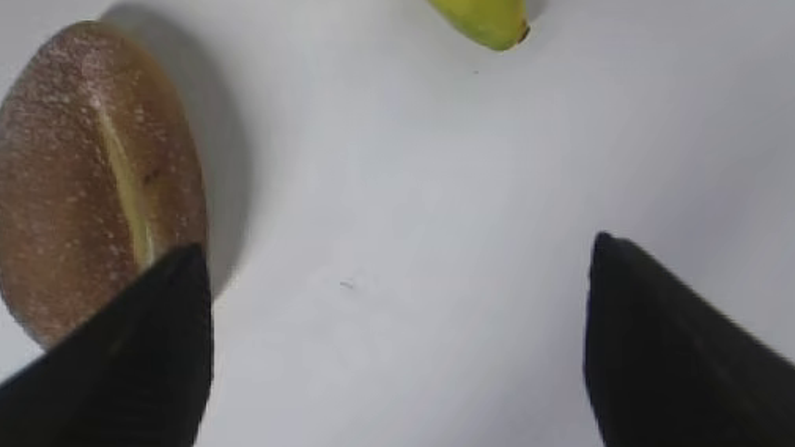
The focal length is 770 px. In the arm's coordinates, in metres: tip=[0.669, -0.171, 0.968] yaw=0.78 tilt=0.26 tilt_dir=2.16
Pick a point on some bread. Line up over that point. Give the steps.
Bread: pixel (93, 183)
Spot straight below the gripper: (367, 124)
Error right in the picture ≈ -0.086 m
Error up in the picture ≈ -0.009 m
Picture right, in the arm's axes = (cos(yaw), sin(yaw)) = (cos(0.78), sin(0.78)) = (0.711, 0.703)
Picture up, in the arm's axes = (-sin(yaw), cos(yaw)) = (-0.703, 0.711)
Move = error right * picture right + error up * picture up = -0.086 * (0.711, 0.703) + (-0.009) * (-0.703, 0.711) = (-0.055, -0.067) m
Goal = tip + move = (0.669, -0.171) + (-0.055, -0.067) = (0.614, -0.238) m
Distance to move = sqrt((-0.055)^2 + (-0.067)^2) = 0.087 m
Lined up before moving (within 0.02 m)? 0.087 >= 0.02, so no
